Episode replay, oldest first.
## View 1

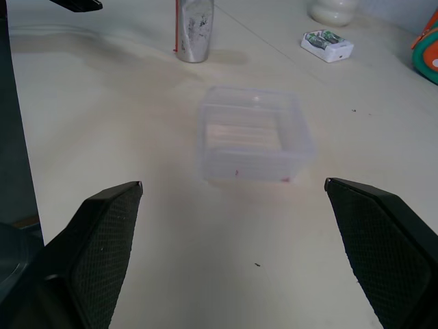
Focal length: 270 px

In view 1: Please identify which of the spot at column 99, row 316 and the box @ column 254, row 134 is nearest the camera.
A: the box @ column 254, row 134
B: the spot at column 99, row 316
B

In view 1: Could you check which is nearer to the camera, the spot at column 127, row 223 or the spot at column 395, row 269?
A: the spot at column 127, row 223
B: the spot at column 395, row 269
B

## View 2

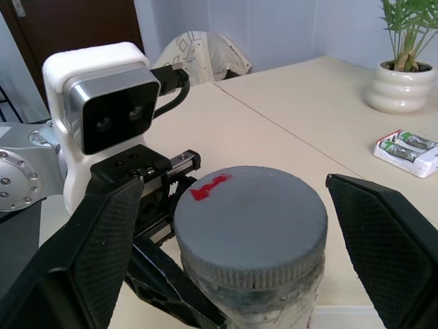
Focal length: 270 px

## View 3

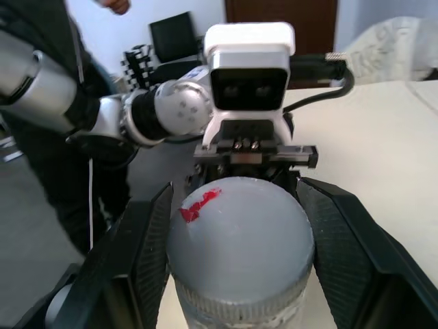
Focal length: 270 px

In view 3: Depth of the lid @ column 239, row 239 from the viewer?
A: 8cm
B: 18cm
A

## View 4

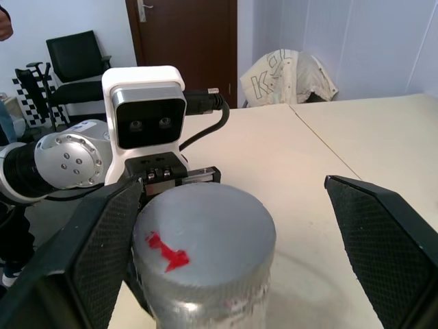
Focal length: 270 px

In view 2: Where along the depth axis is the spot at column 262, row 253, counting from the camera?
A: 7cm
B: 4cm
A

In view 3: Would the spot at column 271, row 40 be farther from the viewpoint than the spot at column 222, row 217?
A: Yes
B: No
A

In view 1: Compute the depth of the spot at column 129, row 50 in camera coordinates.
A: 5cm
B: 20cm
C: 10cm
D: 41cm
D

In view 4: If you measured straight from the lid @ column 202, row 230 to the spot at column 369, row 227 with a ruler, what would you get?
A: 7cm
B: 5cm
B

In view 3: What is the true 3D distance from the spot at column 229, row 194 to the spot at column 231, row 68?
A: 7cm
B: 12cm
A

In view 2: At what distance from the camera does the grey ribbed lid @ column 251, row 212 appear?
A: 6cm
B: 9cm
B

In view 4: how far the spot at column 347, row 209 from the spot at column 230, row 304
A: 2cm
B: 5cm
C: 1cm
B

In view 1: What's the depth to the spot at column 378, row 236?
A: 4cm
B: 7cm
B

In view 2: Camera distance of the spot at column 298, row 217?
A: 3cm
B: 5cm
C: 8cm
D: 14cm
C

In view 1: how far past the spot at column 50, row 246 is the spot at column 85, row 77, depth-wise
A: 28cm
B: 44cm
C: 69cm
A

